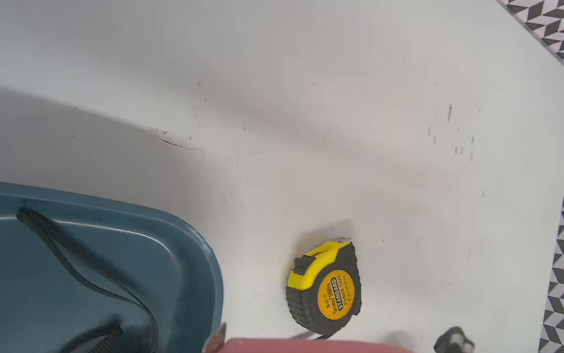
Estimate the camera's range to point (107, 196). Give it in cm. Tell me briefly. Looks like 25.6cm.
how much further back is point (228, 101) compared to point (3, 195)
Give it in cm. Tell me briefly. Depth difference is 11.2cm.
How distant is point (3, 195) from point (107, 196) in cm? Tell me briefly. ~6.9cm
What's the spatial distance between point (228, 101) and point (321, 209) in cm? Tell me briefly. Around 13.0cm.
